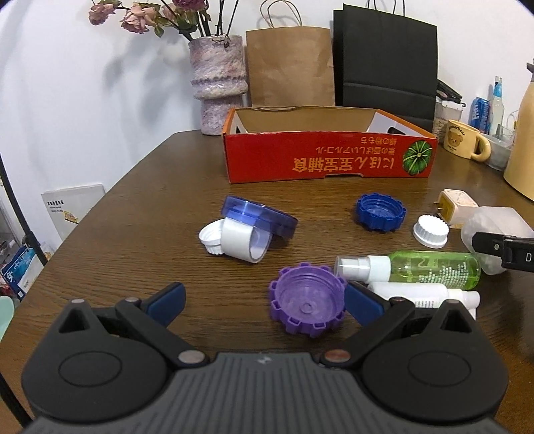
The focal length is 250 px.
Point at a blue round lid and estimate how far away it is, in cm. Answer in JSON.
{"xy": [264, 217], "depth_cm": 18.9}
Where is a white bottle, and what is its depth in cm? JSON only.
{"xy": [421, 294], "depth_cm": 13.7}
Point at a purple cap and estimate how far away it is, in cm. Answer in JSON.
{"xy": [307, 307], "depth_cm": 15.1}
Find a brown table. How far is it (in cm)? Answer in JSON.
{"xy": [140, 234], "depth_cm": 25.2}
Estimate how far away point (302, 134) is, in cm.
29.6
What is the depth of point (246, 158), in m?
0.312
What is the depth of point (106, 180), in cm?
75.3
